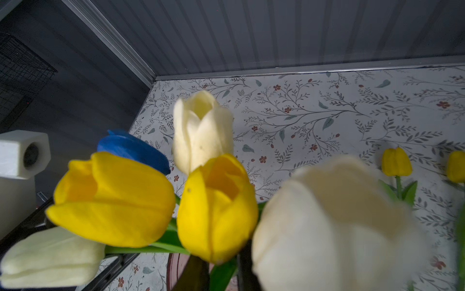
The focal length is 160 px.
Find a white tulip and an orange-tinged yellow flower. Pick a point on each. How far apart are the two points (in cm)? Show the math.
White tulip: at (55, 259), depth ~ 8.7 cm
Orange-tinged yellow flower: at (396, 166), depth ~ 25.3 cm
Gap across the image ~ 35.7 cm
Depth gap = 25.3 - 8.7 = 16.6 cm
Total distance = sqrt(gap across the image**2 + depth gap**2) = sqrt(35.7**2 + 16.6**2) = 39.4 cm
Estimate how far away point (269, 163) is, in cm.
35.9
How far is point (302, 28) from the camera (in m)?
0.360
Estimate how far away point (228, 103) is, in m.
0.481
